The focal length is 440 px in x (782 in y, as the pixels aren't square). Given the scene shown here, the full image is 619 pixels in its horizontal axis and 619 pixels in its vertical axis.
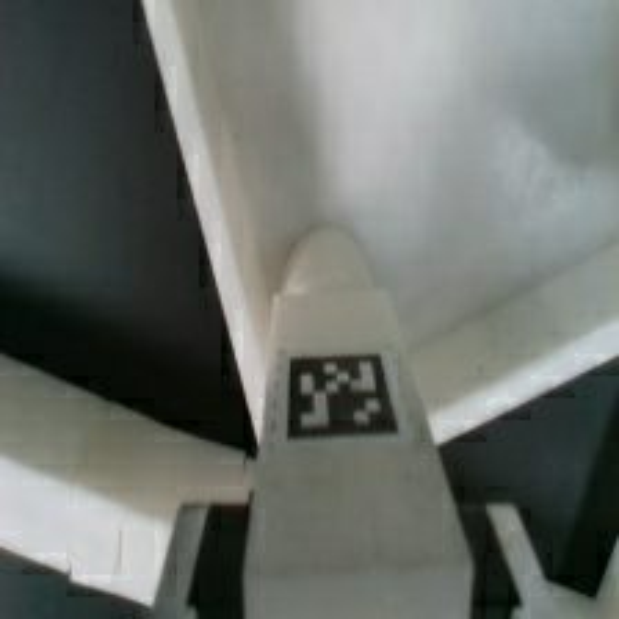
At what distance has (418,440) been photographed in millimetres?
71

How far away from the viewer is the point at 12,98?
0.140 m

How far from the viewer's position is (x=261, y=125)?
140mm

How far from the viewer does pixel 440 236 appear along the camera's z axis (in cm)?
14.9

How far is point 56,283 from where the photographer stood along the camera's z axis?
0.154 m

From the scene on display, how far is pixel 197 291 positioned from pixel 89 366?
44mm

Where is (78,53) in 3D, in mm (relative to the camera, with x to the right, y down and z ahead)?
(-74, -44, 137)

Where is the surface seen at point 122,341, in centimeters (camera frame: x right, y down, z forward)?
(-6.9, 0.7, 15.9)

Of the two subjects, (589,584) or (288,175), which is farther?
(589,584)

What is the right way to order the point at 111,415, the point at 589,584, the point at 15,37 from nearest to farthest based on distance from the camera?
the point at 15,37 → the point at 111,415 → the point at 589,584

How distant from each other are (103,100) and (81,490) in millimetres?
71

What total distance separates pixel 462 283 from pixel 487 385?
0.081 ft

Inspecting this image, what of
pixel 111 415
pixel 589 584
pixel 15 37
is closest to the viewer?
pixel 15 37

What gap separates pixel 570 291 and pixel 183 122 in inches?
4.94

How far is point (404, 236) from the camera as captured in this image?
149 millimetres

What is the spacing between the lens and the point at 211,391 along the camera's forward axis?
16.3cm

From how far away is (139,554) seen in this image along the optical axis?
0.145m

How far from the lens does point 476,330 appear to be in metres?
0.152

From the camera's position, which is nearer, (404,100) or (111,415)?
(404,100)

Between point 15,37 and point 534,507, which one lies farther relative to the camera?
point 534,507

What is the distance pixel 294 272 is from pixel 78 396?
86 millimetres

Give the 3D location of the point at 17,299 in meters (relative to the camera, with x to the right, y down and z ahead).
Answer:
(-0.105, -0.001, 0.155)
